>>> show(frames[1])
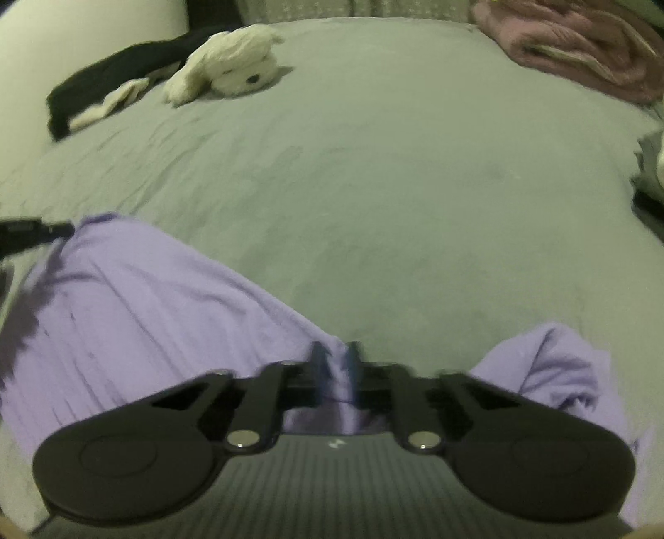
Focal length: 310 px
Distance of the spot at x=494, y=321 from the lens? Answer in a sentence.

The camera is separated from the spot at x=494, y=321 by 16.4 cm.

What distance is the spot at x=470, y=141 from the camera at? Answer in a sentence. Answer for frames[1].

From where the picture was taken, the spot at x=470, y=141 is about 28.0 cm away.

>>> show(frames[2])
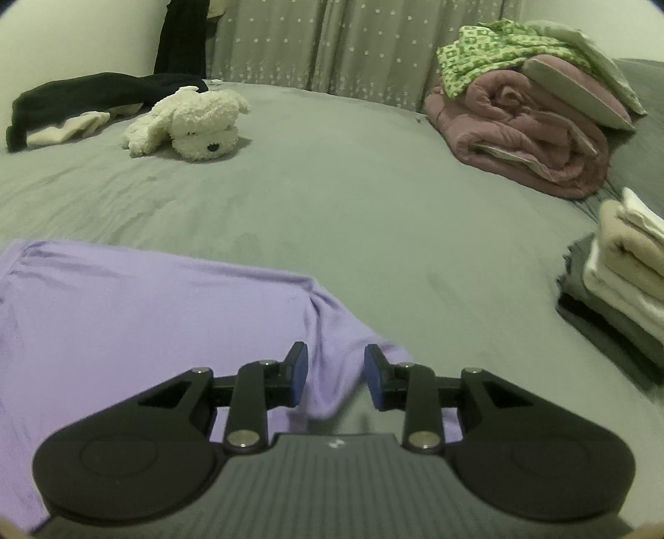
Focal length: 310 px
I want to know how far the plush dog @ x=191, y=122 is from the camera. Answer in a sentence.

Relative to the camera, the plush dog @ x=191, y=122 sits at a depth of 41.2 cm.

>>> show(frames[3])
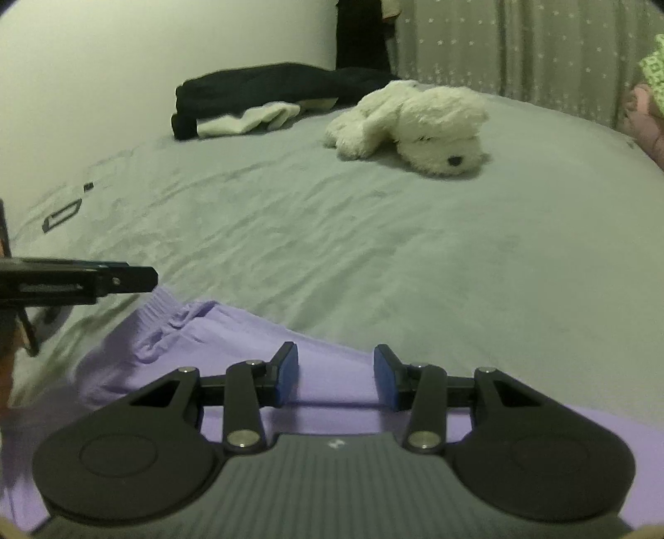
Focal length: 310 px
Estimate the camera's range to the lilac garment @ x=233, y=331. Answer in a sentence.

Measured from the camera, the lilac garment @ x=233, y=331 is 17.9 cm away.

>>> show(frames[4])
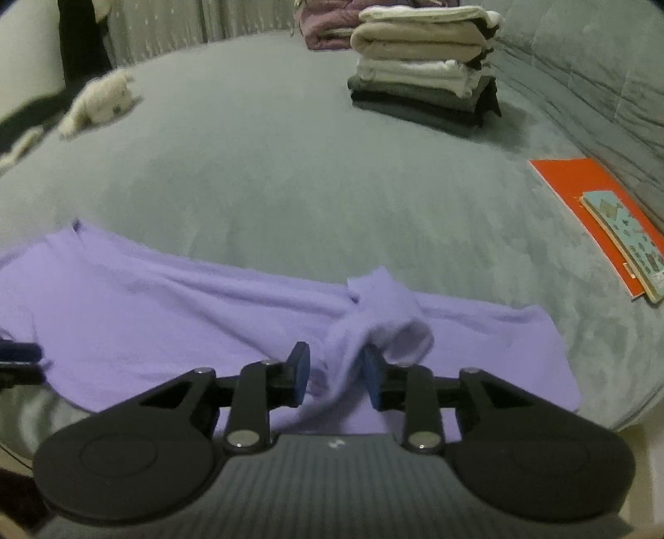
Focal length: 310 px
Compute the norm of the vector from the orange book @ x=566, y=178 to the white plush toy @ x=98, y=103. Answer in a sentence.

The distance from the orange book @ x=566, y=178 to the white plush toy @ x=98, y=103 is 91.0 cm.

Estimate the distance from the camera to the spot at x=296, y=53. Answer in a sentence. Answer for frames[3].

The distance from the camera to the spot at x=296, y=53 is 168.4 cm.

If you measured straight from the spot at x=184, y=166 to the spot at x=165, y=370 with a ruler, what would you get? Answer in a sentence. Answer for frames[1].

Taking depth into account, the spot at x=184, y=166 and the spot at x=165, y=370 are 24.2 cm apart.

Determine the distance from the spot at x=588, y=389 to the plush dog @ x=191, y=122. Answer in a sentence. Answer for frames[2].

Measured in 3D, the distance from the spot at x=588, y=389 to the plush dog @ x=191, y=122 is 63.7 cm.

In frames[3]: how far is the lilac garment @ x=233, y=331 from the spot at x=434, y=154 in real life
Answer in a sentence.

Between the spot at x=434, y=154 and the lilac garment @ x=233, y=331, the distance is 31.8 cm.

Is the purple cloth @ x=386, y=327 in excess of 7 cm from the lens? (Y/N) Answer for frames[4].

Y.

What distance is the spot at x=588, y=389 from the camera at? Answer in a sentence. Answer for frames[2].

The depth of the spot at x=588, y=389 is 22.2 cm.

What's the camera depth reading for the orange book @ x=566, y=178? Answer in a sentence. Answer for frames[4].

The range from the camera to the orange book @ x=566, y=178 is 31.4 cm.

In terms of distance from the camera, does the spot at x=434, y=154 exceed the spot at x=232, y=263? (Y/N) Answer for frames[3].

Y.

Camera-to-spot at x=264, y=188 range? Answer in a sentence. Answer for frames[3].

The spot at x=264, y=188 is at a depth of 37.1 cm.

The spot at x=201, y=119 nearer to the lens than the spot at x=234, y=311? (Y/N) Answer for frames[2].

N.

